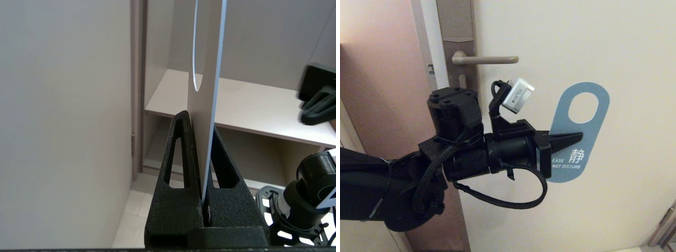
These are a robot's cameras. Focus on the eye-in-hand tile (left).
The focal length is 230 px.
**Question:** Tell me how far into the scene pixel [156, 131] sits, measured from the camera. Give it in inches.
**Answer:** 54.2 inches

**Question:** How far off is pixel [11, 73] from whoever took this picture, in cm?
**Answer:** 30.5 centimetres

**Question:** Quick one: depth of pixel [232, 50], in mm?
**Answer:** 1291 millimetres

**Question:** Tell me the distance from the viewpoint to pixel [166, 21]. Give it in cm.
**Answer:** 112.2 centimetres

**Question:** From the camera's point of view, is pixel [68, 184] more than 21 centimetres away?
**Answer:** yes

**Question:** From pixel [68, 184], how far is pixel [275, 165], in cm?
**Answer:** 117.4 centimetres

